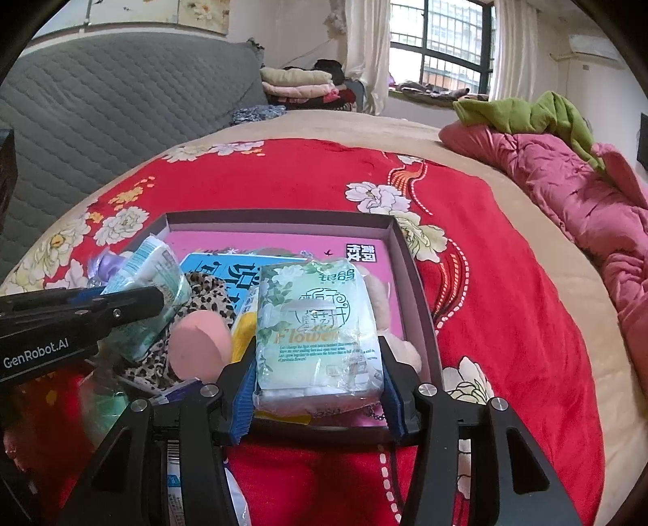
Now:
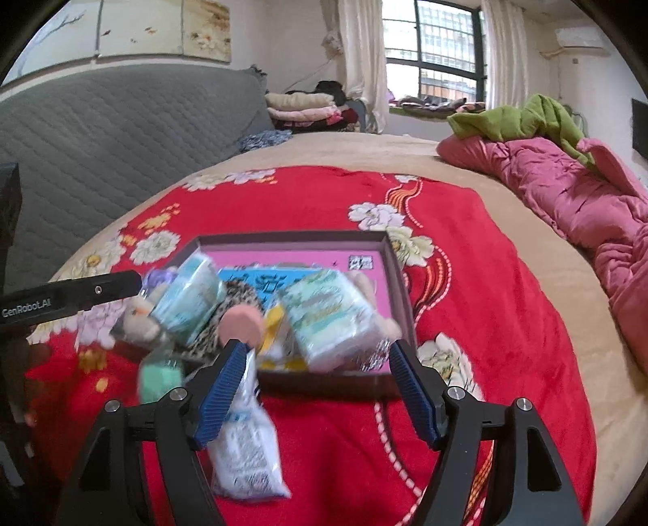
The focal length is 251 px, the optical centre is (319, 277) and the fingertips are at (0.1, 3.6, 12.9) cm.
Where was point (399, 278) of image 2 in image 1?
[413, 276]
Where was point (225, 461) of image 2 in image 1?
out of view
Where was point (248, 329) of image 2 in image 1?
[205, 353]
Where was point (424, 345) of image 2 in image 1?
[445, 372]
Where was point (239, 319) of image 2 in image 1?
[193, 335]
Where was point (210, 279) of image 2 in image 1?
[165, 272]
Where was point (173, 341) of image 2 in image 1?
[114, 355]
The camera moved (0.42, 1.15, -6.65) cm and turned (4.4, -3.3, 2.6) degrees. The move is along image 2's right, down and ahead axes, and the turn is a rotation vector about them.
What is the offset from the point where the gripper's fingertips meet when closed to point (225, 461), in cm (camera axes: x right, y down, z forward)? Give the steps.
Same point in image 1: out of view, so can't triangulate
Depth by eye ≈ 12.0 cm
Right of the camera ≈ -6.0 cm
Down from the camera ≈ 11.8 cm
From the fingertips = (right, down, depth) − fingertips = (-6.0, 11.8, 12.0) − (0.1, 3.6, 12.9) = (-6.1, 8.2, -0.9) cm
Between the fingers? no
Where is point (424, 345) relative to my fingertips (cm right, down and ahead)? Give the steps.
Same point in image 1: (445, 372)
Lens distortion: too large to triangulate
Depth by eye ≈ 20.8 cm
Right of the camera ≈ 9.5 cm
Down from the camera ≈ 6.2 cm
From the fingertips = (right, down, depth) − fingertips = (9.5, 6.2, 20.8) − (0.1, 3.6, 12.9) = (9.4, 2.6, 7.9) cm
Between the fingers? no
